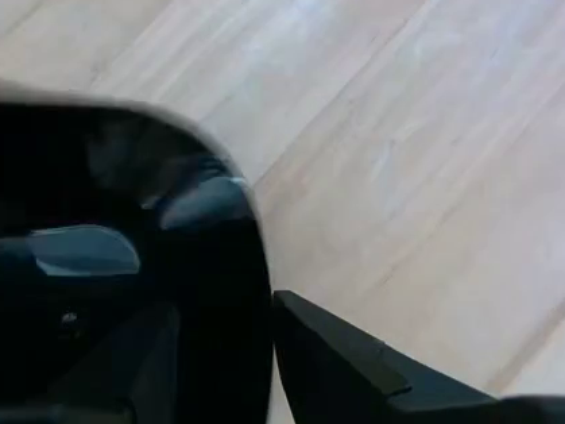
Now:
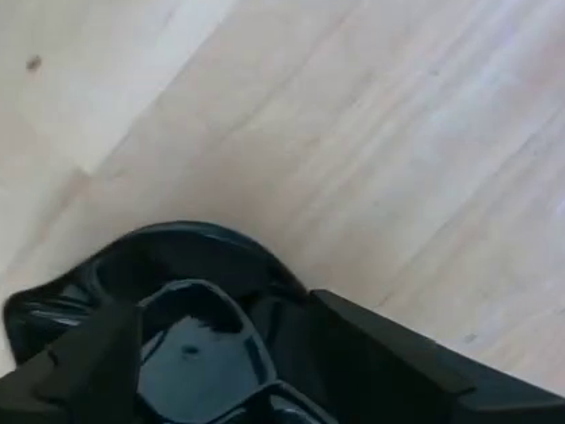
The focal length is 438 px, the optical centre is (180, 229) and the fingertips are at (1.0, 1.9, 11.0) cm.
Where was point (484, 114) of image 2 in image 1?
[300, 51]
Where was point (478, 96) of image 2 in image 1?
[294, 29]
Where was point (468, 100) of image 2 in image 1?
[283, 33]
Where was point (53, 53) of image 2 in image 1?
out of view
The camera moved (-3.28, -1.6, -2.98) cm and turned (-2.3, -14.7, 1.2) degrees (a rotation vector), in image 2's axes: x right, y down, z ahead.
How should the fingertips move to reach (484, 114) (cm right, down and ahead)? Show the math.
In image 1: (300, 51)
Lens distortion: small
Without the rotation = (300, 51) rotated by (2.3, 14.7, -1.2) degrees = (432, 4)
Parallax in y = 4 − 114 = -110 px
Pixels from centre = 4 − 229 = -225 px
Depth = (focal length × move down − pixels from centre × move ahead) / parallax = (438 × (-1.6) − (-225) × (-2.98)) / (-110) = (-700.8 − 670.5) / (-110) = -1371.3 / (-110) = 12.5 cm
Right of the camera = (x − centre x) × depth / focal length = (484 − 180) × 12.5 / 438 = 8.7 cm
Down from the camera = (y − centre y) × depth / focal length = (114 − 229) × 12.5 / 438 = -3.3 cm
Offset = (right, down, depth) − fingertips = (8.7, -3.3, 12.5) − (1.0, 1.9, 11.0) = (7.7, -5.2, 1.5) cm
Between the fingers? no
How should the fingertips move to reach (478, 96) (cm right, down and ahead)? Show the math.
In image 1: (294, 29)
Lens distortion: small
Without the rotation = (294, 29) rotated by (2.3, 14.7, -1.2) degrees = (425, -20)
Parallax in y = -20 − 96 = -116 px
Pixels from centre = -20 − 229 = -249 px
Depth = (focal length × move down − pixels from centre × move ahead) / parallax = (438 × (-1.6) − (-249) × (-2.98)) / (-116) = (-700.8 − 742.02) / (-116) = -1442.82 / (-116) = 12.4 cm
Right of the camera = (x − centre x) × depth / focal length = (478 − 180) × 12.4 / 438 = 8.4 cm
Down from the camera = (y − centre y) × depth / focal length = (96 − 229) × 12.4 / 438 = -3.8 cm
Offset = (right, down, depth) − fingertips = (8.4, -3.8, 12.4) − (1.0, 1.9, 11.0) = (7.4, -5.7, 1.4) cm
Between the fingers? no
